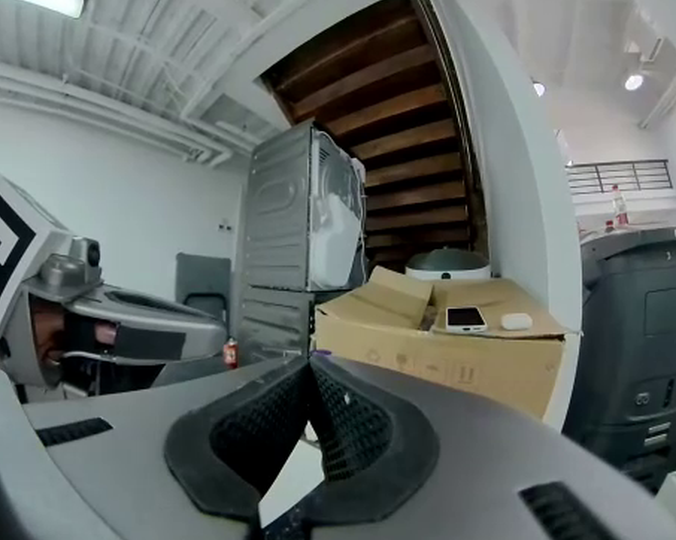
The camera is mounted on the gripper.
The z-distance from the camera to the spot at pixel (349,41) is 1.0 m.
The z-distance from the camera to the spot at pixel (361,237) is 1.2 m.
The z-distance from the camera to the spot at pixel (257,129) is 2.0 m.
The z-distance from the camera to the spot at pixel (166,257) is 1.9 m.
